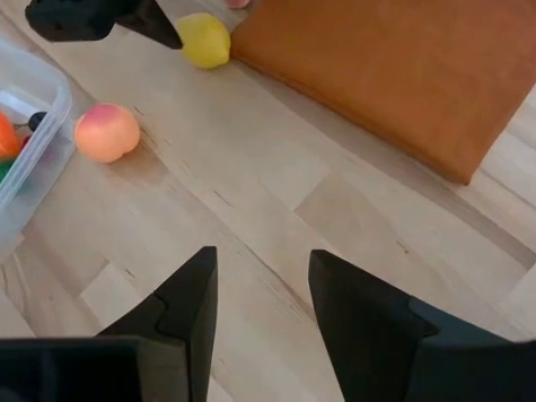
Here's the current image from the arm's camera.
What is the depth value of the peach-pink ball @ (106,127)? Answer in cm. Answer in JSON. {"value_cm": 29.9}
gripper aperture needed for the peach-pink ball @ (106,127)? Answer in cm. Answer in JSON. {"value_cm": 5.2}
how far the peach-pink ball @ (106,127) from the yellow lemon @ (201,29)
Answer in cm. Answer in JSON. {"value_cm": 11.5}
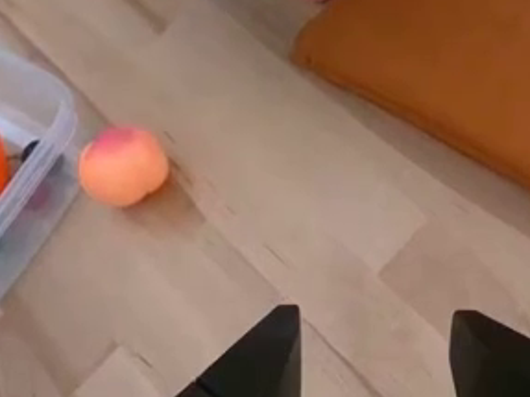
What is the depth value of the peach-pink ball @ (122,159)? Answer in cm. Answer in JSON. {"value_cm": 36.1}
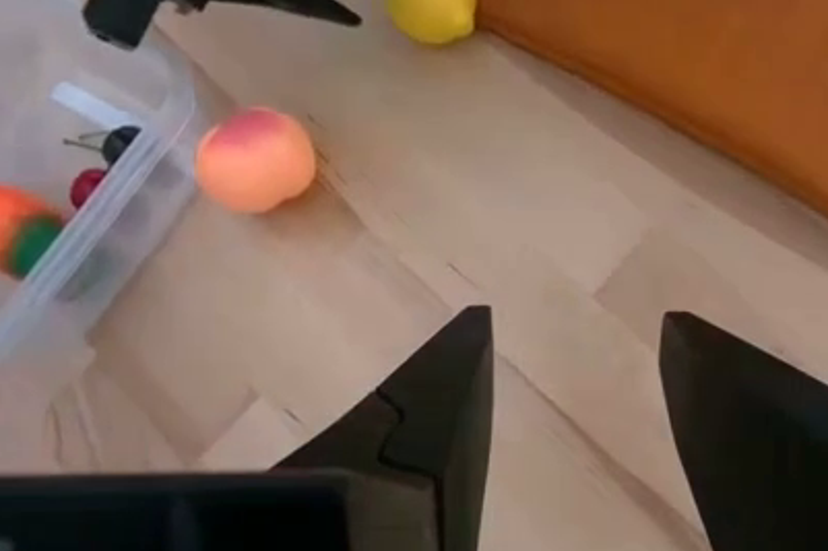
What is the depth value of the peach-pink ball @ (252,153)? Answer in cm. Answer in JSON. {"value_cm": 30.3}
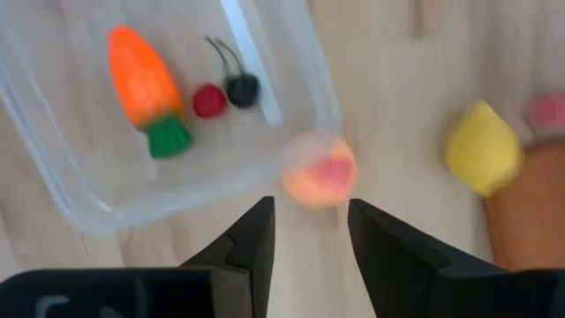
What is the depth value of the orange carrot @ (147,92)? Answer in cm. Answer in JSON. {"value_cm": 18.0}
